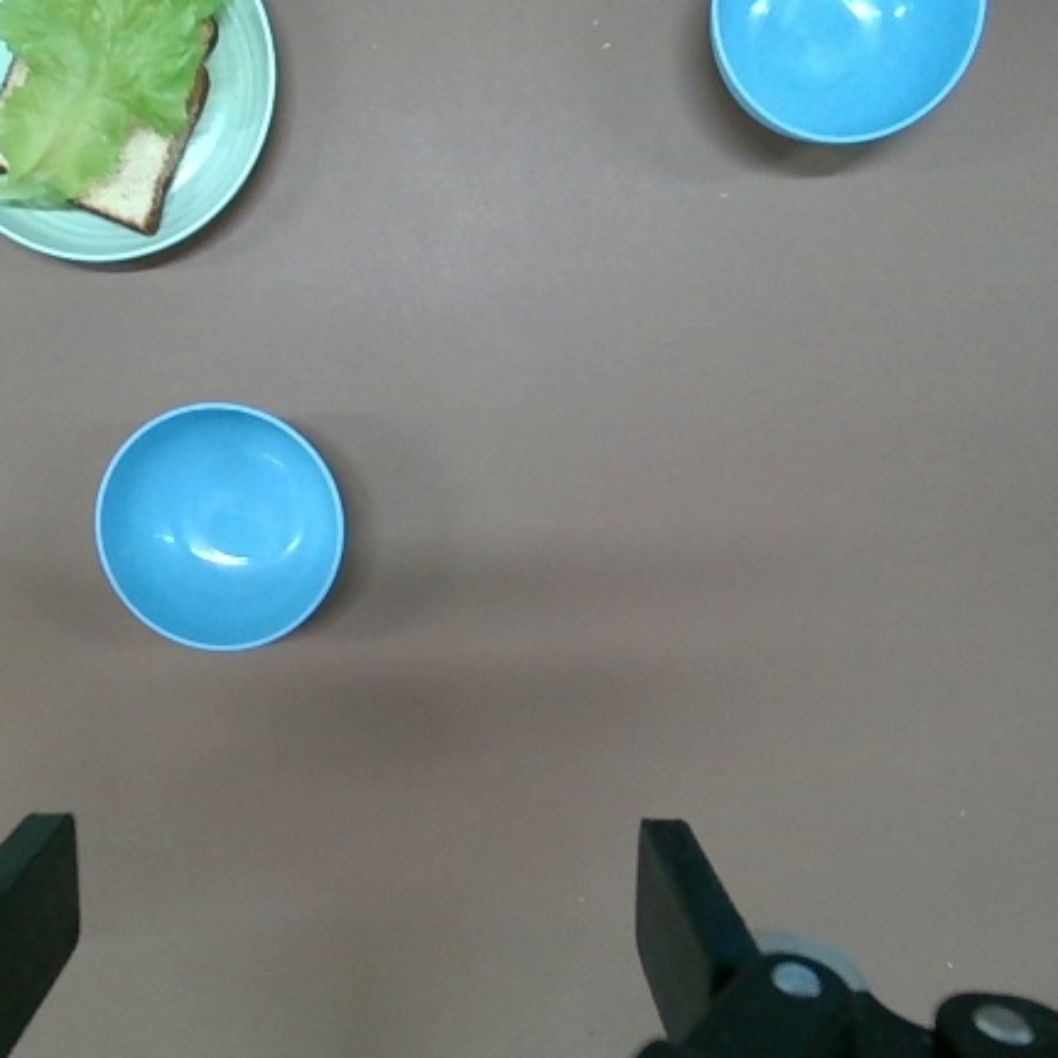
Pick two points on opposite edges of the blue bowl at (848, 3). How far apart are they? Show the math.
Actual size ~ 13.0 cm
Opposite edges: (713, 11), (983, 11)
Size in pixels = 983 - 713 = 270 px
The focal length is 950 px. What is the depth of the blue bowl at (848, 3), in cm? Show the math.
Depth = focal length * actual size / size in pixels = 950 * 13.0 / 270 = 45.7 cm
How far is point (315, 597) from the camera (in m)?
0.52
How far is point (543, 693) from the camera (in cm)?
56.8
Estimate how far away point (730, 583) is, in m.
0.56
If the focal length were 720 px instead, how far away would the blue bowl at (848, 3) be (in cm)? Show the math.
Depth = focal length * actual size / size in pixels = 720 * 13.0 / 270 = 34.7 cm
